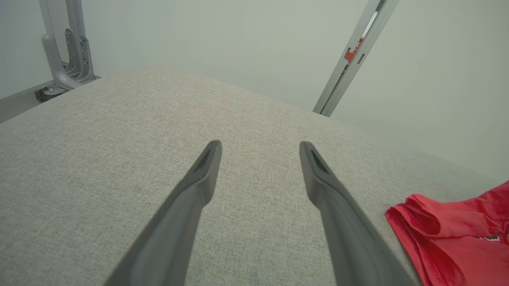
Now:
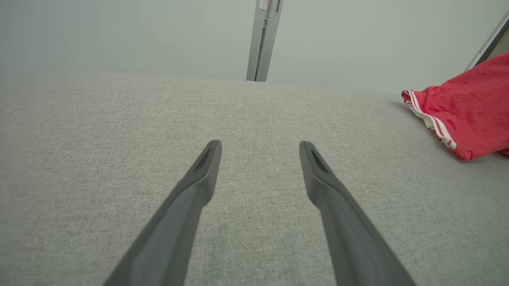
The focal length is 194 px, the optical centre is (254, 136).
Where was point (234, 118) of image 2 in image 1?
[312, 141]
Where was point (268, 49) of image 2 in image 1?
[341, 90]
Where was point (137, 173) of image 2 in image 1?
[250, 155]
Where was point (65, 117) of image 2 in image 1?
[204, 106]
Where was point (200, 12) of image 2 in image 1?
[294, 49]
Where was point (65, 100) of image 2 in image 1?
[202, 94]
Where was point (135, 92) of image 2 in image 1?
[244, 101]
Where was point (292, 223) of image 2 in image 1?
hidden
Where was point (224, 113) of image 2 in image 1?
[304, 134]
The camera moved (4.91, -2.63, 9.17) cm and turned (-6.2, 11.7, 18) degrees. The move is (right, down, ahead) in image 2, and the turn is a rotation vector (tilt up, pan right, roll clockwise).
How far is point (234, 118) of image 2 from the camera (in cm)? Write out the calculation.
Match in image 1: (312, 141)
Lens distortion: small
Corrected for the turn = (312, 141) rotated by (6.2, -11.7, -18) degrees = (267, 109)
Shift in x = 267 - 234 = 33 px
Pixels from centre = 267 - 254 = 13 px
Depth = (focal length × move right - pixels from centre × move ahead) / shift = (194 × 4.91 - 13 × 9.17) / 33 = (952.54 - 119.21) / 33 = 833.33 / 33 = 25.3 cm
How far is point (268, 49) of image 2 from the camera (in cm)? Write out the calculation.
Match in image 1: (341, 90)
Lens distortion: small
Corrected for the turn = (341, 90) rotated by (6.2, -11.7, -18) degrees = (279, 53)
Shift in x = 279 - 268 = 11 px
Pixels from centre = 279 - 254 = 25 px
Depth = (focal length × move right - pixels from centre × move ahead) / shift = (194 × 4.91 - 25 × 9.17) / 11 = (952.54 - 229.25) / 11 = 723.29 / 11 = 65.8 cm
